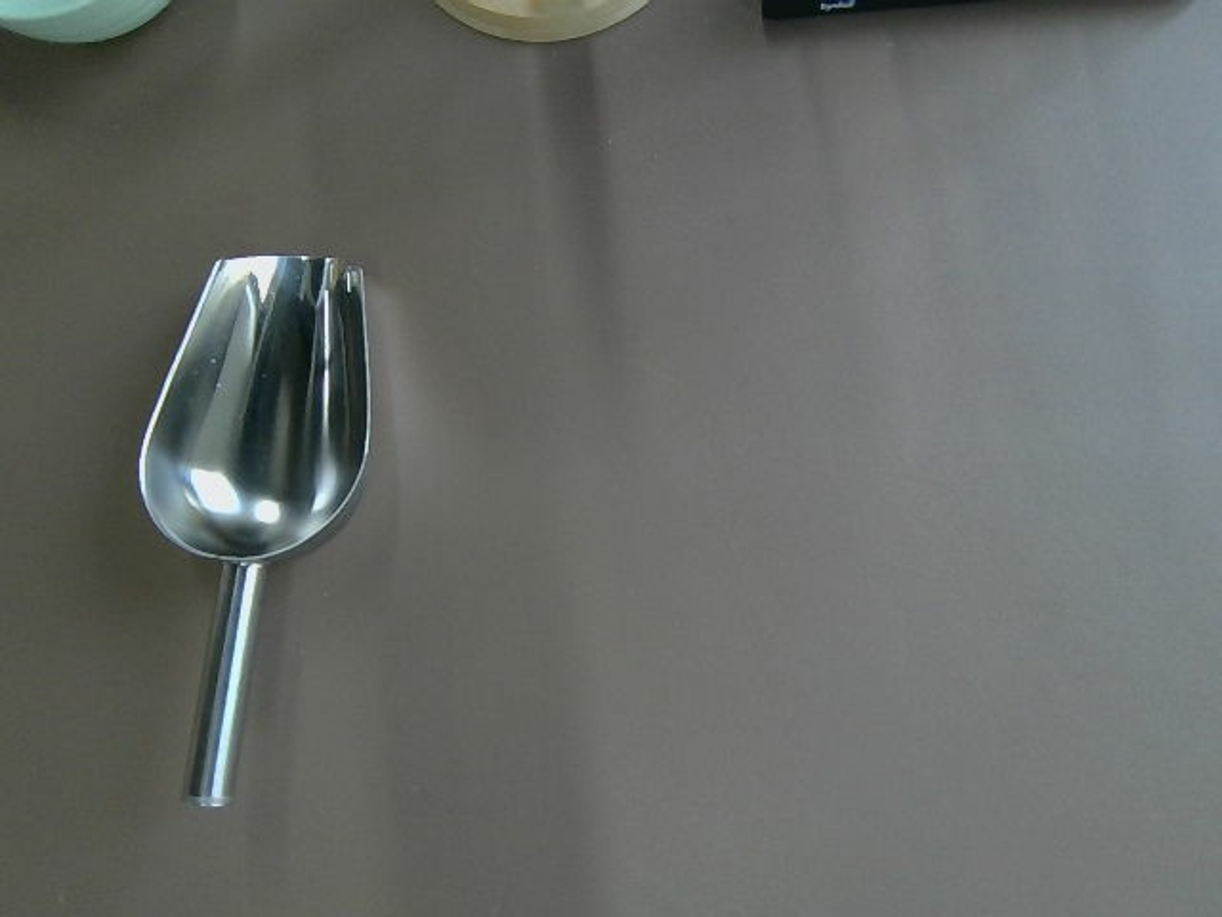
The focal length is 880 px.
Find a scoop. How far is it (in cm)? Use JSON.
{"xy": [256, 438], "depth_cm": 39.0}
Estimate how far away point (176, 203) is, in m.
0.426
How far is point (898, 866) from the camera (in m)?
0.370
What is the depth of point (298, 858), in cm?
38.8
